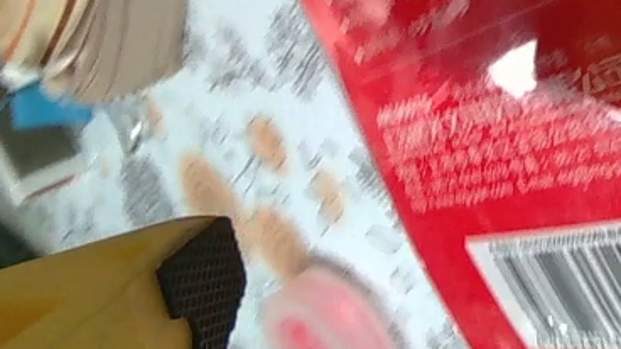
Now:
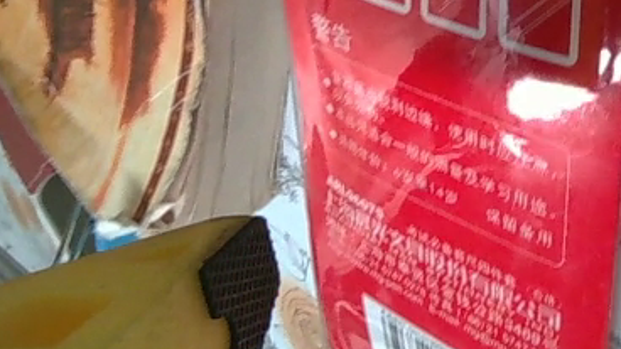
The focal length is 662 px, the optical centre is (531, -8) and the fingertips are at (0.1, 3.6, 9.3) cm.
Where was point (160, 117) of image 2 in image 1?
out of view
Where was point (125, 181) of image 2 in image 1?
[33, 33]
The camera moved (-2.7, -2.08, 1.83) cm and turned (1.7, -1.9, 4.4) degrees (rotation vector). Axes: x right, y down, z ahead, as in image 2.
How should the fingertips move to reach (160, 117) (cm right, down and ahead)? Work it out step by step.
Match in image 1: out of view, so can't triangulate
Estimated depth ≈ 16.0 cm
Right of the camera ≈ -9.1 cm
Down from the camera ≈ 3.1 cm
From the fingertips = (right, down, depth) - fingertips = (-9.1, 3.1, 16.0) - (0.1, 3.6, 9.3) = (-9.2, -0.5, 6.7) cm
Would the fingertips close on that exact spot? no
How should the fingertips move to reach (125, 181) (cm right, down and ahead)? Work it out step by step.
Match in image 1: (33, 33)
Lens distortion: small
Without the rotation = (33, 33) rotated by (-1.7, 1.9, -4.4) degrees = (70, 88)
Disparity in y = 88 - 181 = -93 px
Pixels from centre = 88 - (-8) = 96 px
Depth = (focal length * move down - pixels from centre * move ahead) / disparity = (662 * (-2.08) - 96 * 1.83) / (-93) = (-1376.96 - 175.68) / (-93) = -1552.64 / (-93) = 16.7 cm
Right of the camera ≈ -10.4 cm
Down from the camera ≈ 4.9 cm
From the fingertips = (right, down, depth) - fingertips = (-10.4, 4.9, 16.7) - (0.1, 3.6, 9.3) = (-10.5, 1.3, 7.4) cm
Would the fingertips close on that exact spot? no
